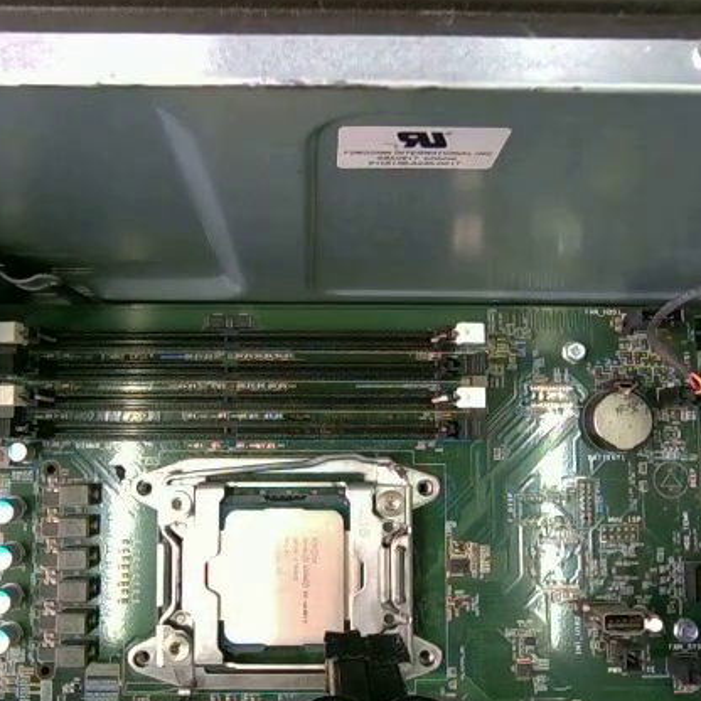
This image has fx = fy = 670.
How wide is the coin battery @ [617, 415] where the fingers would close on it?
About 2.3 cm

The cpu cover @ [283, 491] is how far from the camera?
About 22.2 cm

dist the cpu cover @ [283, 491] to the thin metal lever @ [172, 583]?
About 4.7 cm

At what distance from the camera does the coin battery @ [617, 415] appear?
About 22.3 cm

